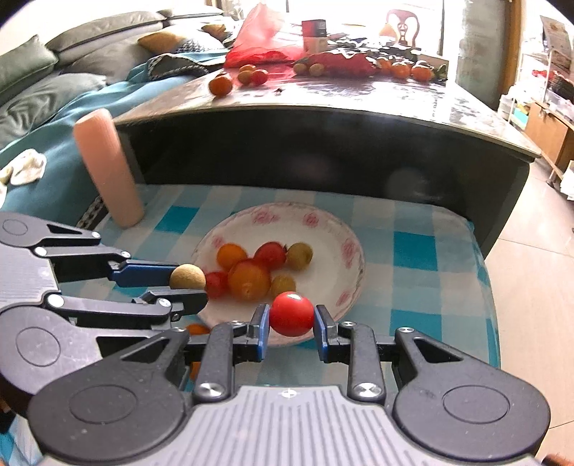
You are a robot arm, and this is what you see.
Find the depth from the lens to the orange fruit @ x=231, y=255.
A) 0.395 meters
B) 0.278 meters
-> B
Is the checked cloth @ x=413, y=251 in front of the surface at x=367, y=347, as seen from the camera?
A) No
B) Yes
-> A
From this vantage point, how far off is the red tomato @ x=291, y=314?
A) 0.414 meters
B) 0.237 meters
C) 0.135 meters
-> C
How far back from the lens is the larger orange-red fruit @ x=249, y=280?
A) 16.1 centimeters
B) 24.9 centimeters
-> B
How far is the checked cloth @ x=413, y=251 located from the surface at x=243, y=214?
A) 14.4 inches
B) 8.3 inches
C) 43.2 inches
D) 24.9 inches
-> B
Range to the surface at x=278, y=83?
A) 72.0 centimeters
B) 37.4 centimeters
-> B
